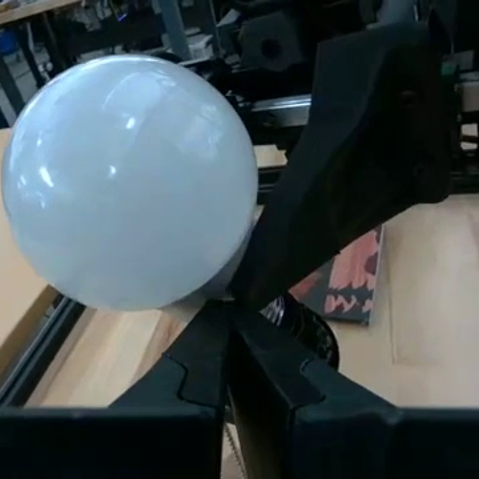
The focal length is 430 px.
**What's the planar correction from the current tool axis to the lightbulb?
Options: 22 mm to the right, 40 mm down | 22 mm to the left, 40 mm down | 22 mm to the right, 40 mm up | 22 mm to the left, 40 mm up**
22 mm to the left, 40 mm up

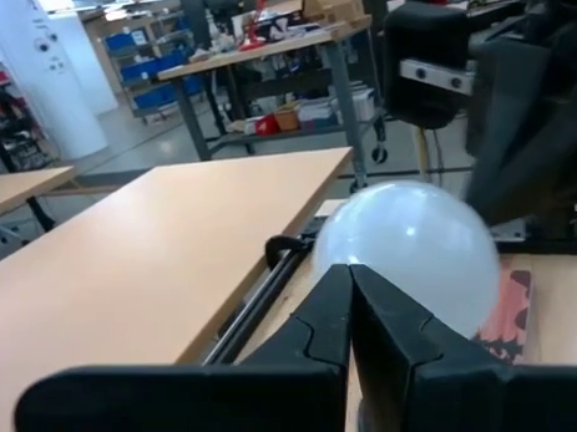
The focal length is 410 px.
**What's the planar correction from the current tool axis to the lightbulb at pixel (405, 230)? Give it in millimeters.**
20 mm to the right, 4 mm up

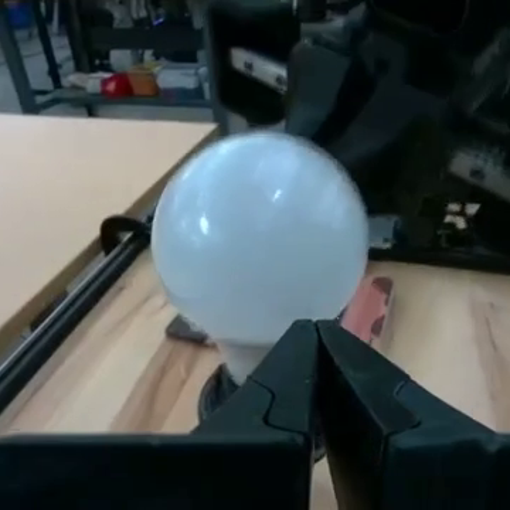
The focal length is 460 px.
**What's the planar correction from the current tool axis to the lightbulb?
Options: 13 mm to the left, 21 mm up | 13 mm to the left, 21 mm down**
13 mm to the left, 21 mm up

